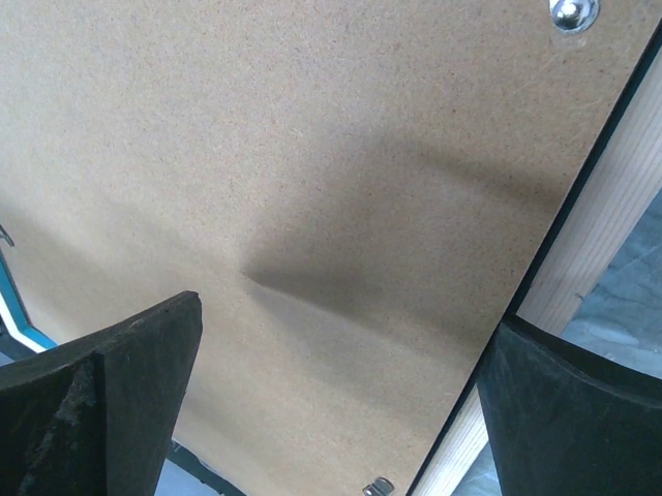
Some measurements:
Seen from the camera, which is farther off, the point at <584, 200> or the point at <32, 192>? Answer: the point at <32, 192>
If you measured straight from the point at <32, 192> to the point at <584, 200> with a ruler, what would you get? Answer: around 25.0 centimeters
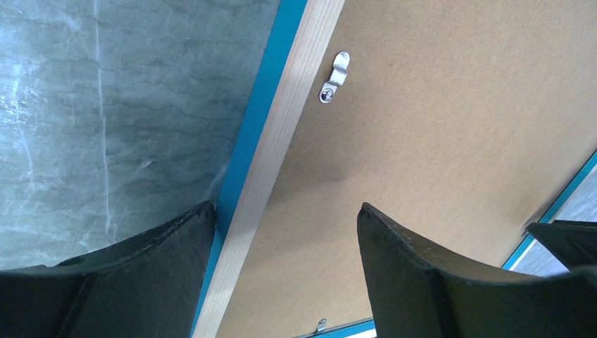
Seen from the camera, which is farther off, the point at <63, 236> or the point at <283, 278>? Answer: the point at <283, 278>
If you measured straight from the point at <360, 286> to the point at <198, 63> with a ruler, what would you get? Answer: around 21.4 centimeters
